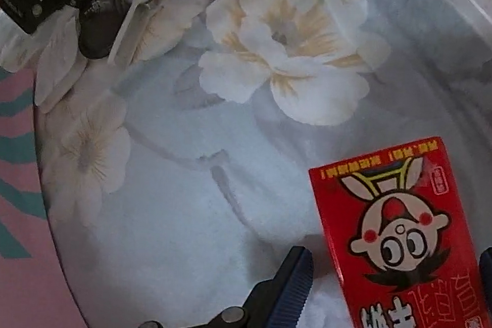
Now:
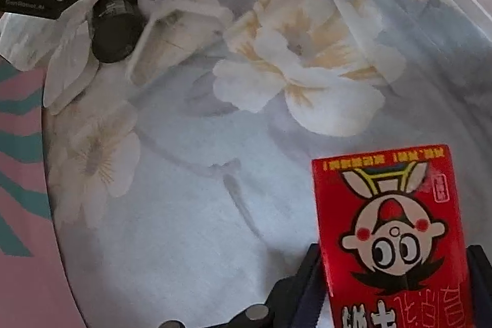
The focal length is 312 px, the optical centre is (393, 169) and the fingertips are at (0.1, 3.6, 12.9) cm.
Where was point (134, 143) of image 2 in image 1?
[124, 138]
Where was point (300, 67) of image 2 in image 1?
[285, 57]
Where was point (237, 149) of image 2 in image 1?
[224, 140]
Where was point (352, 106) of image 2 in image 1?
[337, 94]
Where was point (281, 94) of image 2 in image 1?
[266, 84]
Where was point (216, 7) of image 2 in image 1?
out of view
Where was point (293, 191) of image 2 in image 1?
[281, 181]
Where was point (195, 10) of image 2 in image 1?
out of view
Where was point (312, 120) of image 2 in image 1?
[298, 110]
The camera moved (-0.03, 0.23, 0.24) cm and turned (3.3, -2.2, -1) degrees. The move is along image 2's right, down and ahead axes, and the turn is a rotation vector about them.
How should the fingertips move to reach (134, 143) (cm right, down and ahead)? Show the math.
Match in image 1: (124, 138)
Lens distortion: too large to triangulate
Depth ≈ 12.4 cm
Right of the camera ≈ -13.9 cm
Down from the camera ≈ -1.4 cm
From the fingertips = (right, down, depth) - fingertips = (-13.9, -1.4, 12.4) - (0.1, 3.6, 12.9) = (-14.0, -5.0, -0.5) cm
Between the fingers? no
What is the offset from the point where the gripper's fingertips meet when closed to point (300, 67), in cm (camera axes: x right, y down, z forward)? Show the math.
Match in image 1: (285, 57)
Lens distortion: too large to triangulate
Depth ≈ 15.2 cm
Right of the camera ≈ -4.9 cm
Down from the camera ≈ -5.3 cm
From the fingertips = (right, down, depth) - fingertips = (-4.9, -5.3, 15.2) - (0.1, 3.6, 12.9) = (-5.0, -8.9, 2.3) cm
Between the fingers? no
